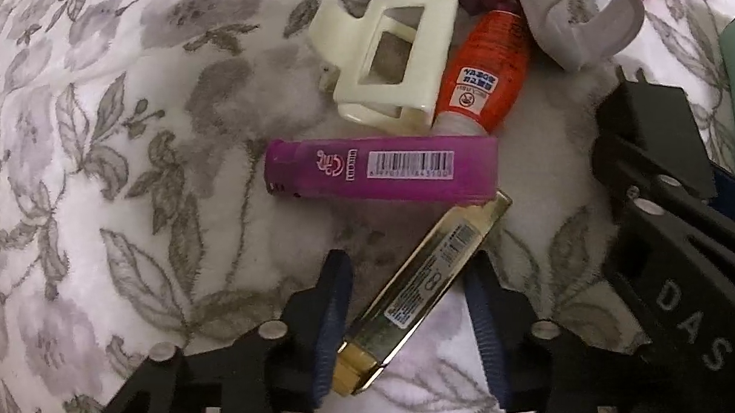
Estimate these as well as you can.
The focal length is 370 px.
Would the purple lighter at (454, 169) be too wide for fingers opened to 3cm? (Y/N)
=> N
If the gold rectangular lighter at (376, 336) had to go to where the orange glue bottle at (484, 77) is, what would the move be in the camera's left/right, up/down and forward/back directions? Report lengths in cm. A rough figure will do. Positive means right and up and forward.
=> [4, 8, 3]
the spot where the orange glue bottle at (484, 77) is: what camera-relative move (left/right, up/down, forward/back) gets the purple lighter at (454, 169) there? Report lengths in cm. A rough figure will do. Use signs: + is right and up and forward.
=> [1, 3, 2]
